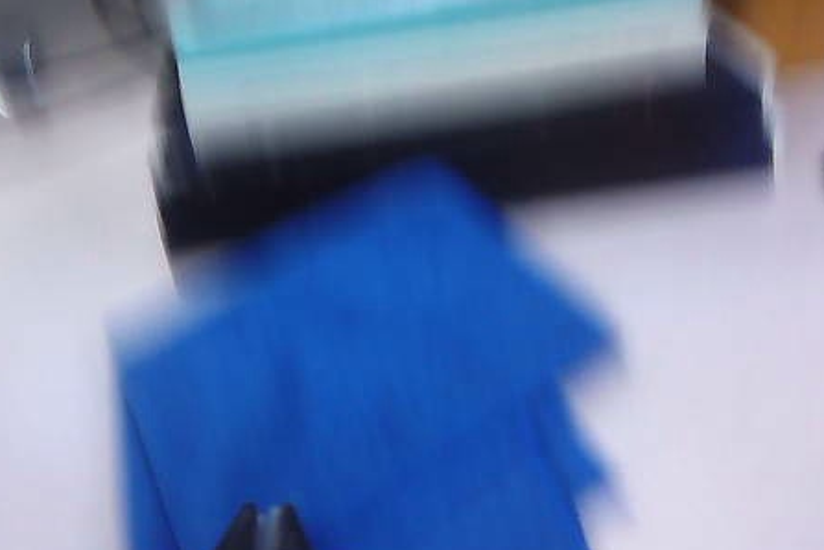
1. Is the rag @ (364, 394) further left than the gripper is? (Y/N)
N
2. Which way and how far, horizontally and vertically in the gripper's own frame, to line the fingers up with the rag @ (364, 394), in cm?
right: 1.3, down: 14.8
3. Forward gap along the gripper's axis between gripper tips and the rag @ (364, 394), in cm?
16.6
